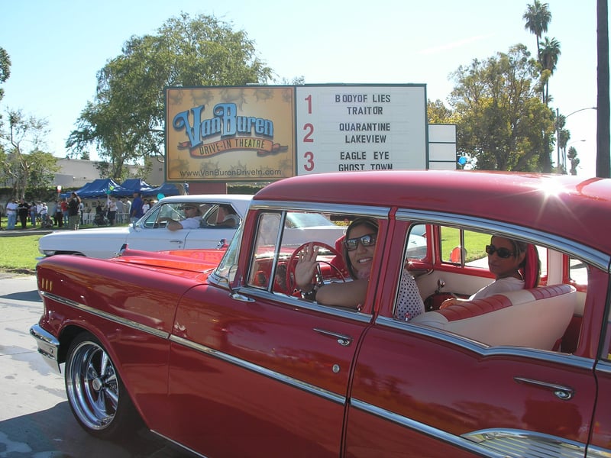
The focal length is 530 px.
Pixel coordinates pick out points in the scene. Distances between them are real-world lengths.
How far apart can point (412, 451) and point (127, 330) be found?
1.78 m

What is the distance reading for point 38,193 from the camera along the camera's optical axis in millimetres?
44875

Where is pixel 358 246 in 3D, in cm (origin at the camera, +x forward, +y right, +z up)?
(257, 26, -8)

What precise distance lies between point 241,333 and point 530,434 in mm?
1291

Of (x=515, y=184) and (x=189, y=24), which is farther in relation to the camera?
(x=189, y=24)

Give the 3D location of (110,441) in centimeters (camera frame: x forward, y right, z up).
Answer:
(328, -120, -130)

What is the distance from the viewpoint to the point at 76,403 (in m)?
3.54

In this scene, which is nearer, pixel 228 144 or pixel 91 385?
pixel 91 385

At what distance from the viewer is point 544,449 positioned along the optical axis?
158cm

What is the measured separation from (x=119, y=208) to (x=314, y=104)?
22233 millimetres

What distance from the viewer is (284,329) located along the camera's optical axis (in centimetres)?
231

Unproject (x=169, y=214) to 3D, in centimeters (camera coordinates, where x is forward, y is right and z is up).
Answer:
(818, -208, 23)

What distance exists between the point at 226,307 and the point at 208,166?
1515 cm

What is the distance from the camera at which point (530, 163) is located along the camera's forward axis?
43.6 meters

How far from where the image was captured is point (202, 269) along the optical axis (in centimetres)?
343

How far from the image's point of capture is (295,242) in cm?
285

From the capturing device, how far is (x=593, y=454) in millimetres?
1497

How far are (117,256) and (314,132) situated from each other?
41.6 feet

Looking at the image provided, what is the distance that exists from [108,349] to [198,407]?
813mm

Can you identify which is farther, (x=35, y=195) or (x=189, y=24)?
(x=35, y=195)

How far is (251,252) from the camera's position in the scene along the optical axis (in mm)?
2705

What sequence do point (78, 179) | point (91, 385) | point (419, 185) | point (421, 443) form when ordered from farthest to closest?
point (78, 179)
point (91, 385)
point (419, 185)
point (421, 443)

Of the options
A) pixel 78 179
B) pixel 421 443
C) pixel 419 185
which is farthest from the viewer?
pixel 78 179
